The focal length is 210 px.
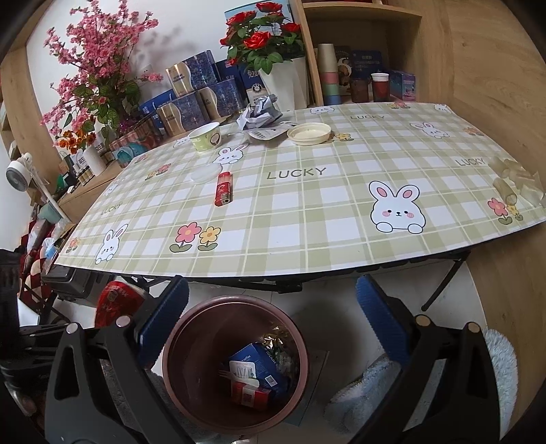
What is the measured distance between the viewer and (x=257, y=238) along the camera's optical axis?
243mm

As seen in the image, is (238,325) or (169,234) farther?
(238,325)

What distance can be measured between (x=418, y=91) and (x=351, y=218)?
74.4 centimetres

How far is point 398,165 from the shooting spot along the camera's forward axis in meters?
0.28

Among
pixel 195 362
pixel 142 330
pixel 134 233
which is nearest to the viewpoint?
pixel 142 330

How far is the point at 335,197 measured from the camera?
0.861ft

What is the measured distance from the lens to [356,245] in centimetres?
20.4

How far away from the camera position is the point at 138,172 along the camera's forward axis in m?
0.55

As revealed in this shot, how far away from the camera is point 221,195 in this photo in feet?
1.01

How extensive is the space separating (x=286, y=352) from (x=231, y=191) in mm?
378

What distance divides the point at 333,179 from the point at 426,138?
0.865 feet

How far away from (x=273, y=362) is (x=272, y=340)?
0.187ft

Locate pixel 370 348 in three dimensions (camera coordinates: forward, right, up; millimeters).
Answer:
(488, 287, -385)

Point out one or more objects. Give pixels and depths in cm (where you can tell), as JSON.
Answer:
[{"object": "paper cup", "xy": [205, 137], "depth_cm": 45.2}, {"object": "red lighter", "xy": [224, 188], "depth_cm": 32.2}, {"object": "round lid", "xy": [309, 133]}, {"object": "blue box", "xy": [259, 369], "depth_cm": 39.4}]

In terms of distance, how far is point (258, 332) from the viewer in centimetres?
43.0

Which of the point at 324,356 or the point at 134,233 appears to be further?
the point at 324,356

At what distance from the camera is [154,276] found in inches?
9.33

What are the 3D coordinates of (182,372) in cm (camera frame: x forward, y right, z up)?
(29.4, -17.5, -29.4)
